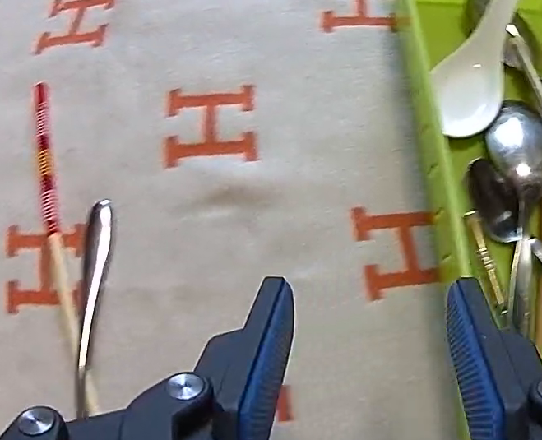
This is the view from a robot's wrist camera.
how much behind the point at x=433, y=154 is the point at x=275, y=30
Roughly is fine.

About 6 centimetres further away.

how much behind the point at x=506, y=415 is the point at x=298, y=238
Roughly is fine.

About 16 centimetres further away.

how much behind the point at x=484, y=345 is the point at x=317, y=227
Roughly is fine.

About 14 centimetres further away.

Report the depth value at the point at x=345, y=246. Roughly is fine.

Estimated at 23 centimetres.

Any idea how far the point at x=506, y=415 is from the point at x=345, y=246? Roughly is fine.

It comes to 16 centimetres.

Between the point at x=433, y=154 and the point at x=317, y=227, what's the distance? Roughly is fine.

About 6 centimetres, straight-line.

